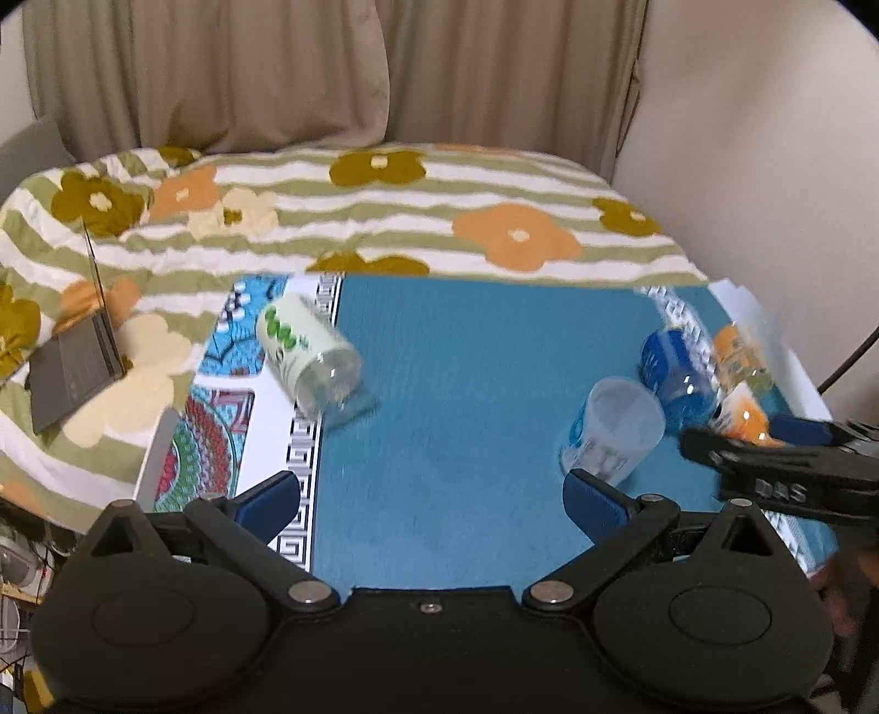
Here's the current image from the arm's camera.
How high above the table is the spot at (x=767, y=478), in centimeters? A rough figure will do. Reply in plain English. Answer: It's 17 cm up.
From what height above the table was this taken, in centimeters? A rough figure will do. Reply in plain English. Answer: It's 28 cm up.
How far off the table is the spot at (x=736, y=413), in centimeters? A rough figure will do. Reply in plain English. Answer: Its height is 5 cm.
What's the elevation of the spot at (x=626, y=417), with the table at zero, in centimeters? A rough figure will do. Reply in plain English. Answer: It's 6 cm up.
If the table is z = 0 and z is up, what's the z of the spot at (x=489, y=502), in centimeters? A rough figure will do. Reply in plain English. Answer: Its height is 0 cm.
